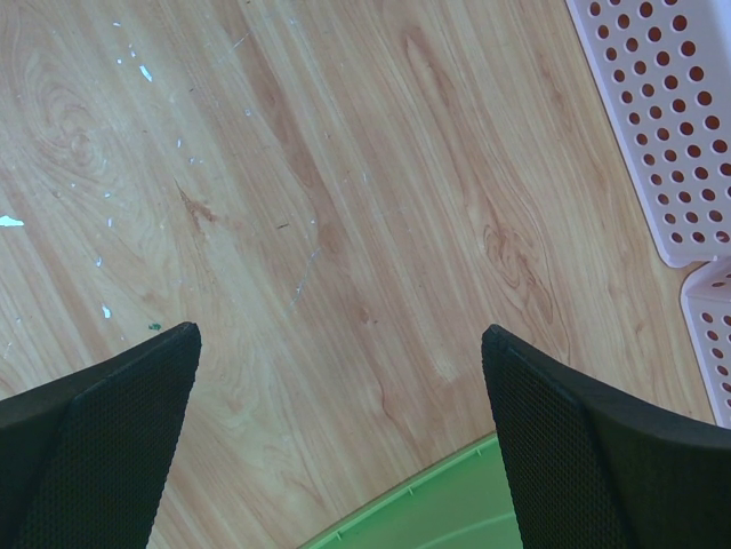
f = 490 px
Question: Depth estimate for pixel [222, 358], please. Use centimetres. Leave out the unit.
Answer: 27.3

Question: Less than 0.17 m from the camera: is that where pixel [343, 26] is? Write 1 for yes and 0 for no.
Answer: 0

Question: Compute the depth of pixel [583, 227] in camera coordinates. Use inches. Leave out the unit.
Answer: 13.3

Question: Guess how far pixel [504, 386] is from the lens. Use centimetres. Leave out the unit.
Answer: 12.8

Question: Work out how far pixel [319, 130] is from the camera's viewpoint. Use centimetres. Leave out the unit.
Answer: 27.9

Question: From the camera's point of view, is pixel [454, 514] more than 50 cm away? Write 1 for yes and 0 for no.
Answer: 0

